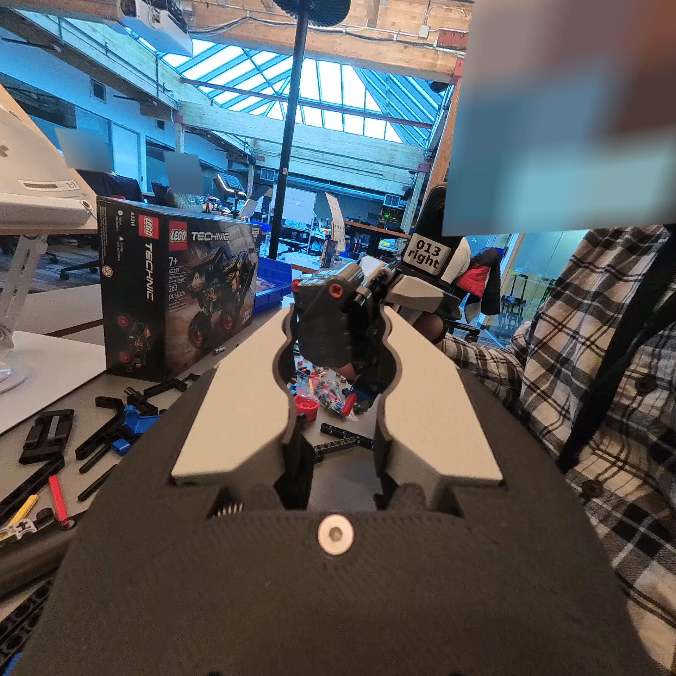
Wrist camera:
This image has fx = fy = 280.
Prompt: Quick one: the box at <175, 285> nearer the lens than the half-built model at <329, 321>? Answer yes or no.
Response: no

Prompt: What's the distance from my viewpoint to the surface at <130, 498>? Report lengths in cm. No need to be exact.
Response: 6 cm

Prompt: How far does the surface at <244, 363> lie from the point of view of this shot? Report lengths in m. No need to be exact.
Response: 0.10 m

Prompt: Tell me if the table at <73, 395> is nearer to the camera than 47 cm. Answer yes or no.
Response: yes

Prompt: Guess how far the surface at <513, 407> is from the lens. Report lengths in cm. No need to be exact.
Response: 36 cm

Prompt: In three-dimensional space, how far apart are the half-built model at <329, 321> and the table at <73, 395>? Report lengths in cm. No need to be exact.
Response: 32 cm

